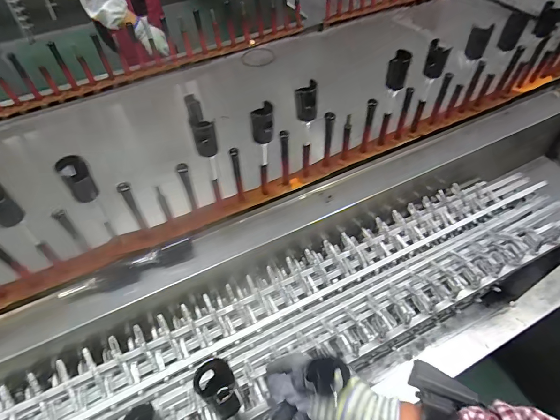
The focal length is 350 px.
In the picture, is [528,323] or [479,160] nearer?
[528,323]

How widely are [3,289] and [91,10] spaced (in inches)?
43.31

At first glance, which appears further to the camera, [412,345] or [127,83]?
[127,83]

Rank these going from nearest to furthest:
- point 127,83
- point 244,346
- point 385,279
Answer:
point 244,346 < point 385,279 < point 127,83

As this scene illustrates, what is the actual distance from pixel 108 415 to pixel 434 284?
26.22 inches

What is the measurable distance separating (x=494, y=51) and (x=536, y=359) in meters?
1.04

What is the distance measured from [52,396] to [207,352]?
0.28 meters

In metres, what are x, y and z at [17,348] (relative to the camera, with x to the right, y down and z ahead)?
(-0.488, 0.256, 0.653)

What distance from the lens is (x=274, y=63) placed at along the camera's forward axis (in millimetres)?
1153

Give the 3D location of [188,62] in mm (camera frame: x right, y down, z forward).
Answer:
(-296, -480, 1140)

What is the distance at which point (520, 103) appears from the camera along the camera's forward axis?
93.3 centimetres

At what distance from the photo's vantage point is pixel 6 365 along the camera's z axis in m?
0.65

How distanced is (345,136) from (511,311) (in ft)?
1.79

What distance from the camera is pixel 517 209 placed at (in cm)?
82.7

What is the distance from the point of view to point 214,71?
1.15 meters

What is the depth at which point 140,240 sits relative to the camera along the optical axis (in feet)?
2.24

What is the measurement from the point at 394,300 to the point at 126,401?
1.759 ft

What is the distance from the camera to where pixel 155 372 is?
64.3 centimetres

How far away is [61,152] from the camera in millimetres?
1033

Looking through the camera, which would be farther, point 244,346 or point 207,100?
point 207,100

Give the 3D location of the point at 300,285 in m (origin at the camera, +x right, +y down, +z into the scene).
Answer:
(0.042, 0.156, 0.730)

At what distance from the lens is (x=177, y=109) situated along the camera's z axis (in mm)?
1149

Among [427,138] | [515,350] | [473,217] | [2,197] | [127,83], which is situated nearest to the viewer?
[2,197]
